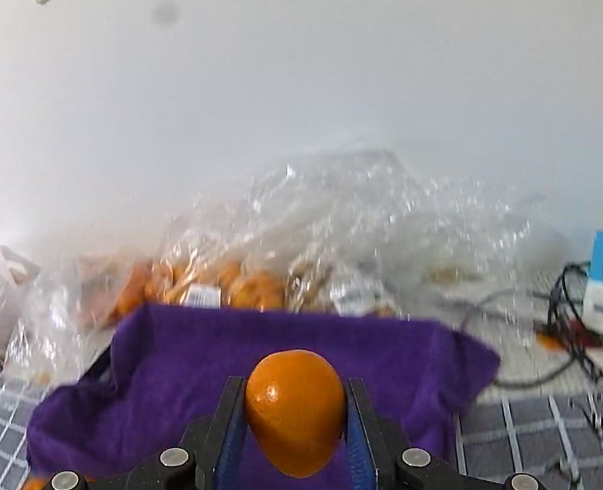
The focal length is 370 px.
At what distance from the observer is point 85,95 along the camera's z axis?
426 millimetres

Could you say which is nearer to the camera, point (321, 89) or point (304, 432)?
point (304, 432)

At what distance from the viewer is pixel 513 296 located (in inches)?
13.20

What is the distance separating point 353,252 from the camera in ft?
1.276

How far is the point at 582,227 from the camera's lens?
381mm

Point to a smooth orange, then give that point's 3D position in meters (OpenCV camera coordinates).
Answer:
[295, 412], at (-0.001, 0.046, 0.094)

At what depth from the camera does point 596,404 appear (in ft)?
0.688

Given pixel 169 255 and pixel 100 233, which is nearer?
pixel 169 255

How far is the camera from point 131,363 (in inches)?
13.50

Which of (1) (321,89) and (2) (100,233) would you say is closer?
(1) (321,89)

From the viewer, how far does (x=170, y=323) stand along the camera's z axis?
38.5 cm

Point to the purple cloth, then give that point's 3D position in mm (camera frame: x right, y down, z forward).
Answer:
(193, 396), at (-99, 136, 304)

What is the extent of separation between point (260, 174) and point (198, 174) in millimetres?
85

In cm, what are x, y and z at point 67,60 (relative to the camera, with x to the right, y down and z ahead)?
(-33.0, -28.1, 40.1)

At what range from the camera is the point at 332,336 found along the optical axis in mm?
328

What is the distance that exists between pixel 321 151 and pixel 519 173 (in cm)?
23.8

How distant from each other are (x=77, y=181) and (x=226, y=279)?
0.313 meters

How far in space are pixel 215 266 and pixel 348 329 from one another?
0.192m

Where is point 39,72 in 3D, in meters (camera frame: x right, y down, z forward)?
(-0.397, -0.286, 0.413)
